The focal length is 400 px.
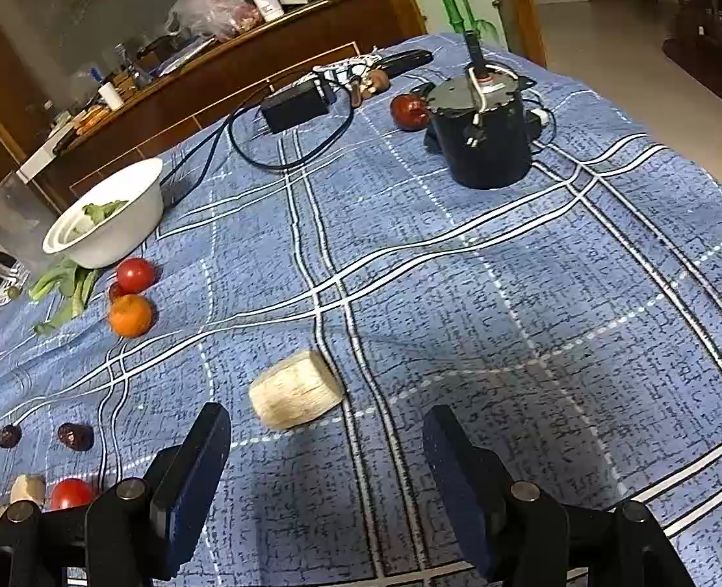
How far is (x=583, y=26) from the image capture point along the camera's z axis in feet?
7.38

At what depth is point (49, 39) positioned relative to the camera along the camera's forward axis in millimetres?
783

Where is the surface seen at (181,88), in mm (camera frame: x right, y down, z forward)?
(-390, -466, 745)

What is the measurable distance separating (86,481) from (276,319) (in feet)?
0.52

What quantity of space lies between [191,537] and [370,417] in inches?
3.78

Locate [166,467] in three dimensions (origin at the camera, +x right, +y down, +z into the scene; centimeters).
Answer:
(-4.5, 4.1, 7.9)

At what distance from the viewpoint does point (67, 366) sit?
0.846 feet

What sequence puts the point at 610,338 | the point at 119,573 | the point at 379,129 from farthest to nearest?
1. the point at 379,129
2. the point at 610,338
3. the point at 119,573

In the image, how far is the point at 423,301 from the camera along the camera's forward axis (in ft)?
0.61

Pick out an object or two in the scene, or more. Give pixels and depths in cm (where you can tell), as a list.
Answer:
- black pot (484, 138)
- pale ridged cylinder (296, 392): 15.2 cm

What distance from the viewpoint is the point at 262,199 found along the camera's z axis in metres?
0.31

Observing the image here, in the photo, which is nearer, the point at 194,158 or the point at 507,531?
the point at 507,531

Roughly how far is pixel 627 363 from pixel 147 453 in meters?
0.23

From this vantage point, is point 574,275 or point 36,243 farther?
point 36,243

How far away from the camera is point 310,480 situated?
14.6cm

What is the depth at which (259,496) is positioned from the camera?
145mm

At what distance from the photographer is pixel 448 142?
21.5 cm

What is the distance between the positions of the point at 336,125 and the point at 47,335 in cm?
34.1
